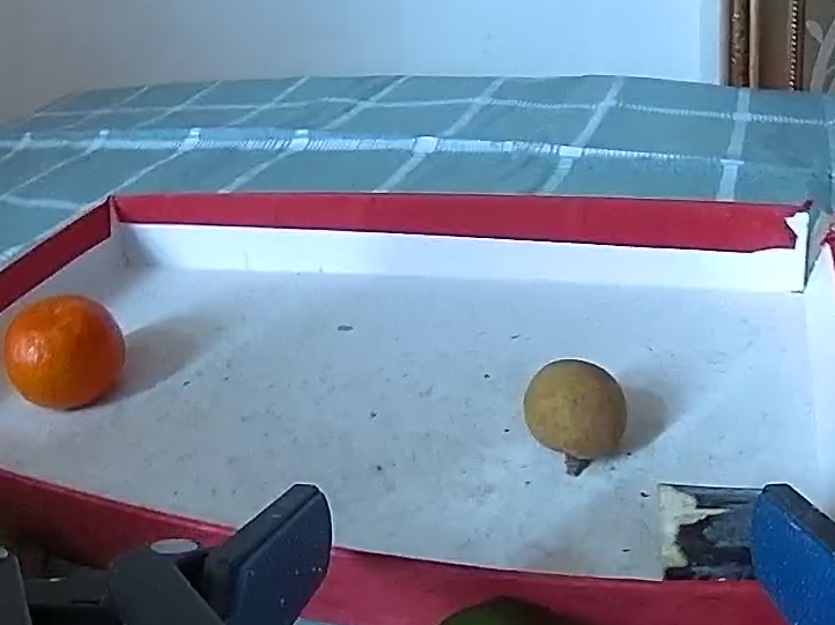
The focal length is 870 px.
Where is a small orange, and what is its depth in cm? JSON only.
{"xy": [65, 350], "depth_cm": 26.3}
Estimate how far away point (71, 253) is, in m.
0.347
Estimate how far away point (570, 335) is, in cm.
30.8
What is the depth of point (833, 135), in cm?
51.0
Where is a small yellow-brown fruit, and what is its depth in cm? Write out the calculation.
Position in the image: (573, 402)
Edges: (536, 372), (619, 449)
Apparent size = sqrt((619 - 536)^2 + (449 - 372)^2) = 113 px
True size ≈ 3.2 cm
Distance from the camera = focal length * true size / apparent size = 870 * 3.2 / 113 = 24.6 cm
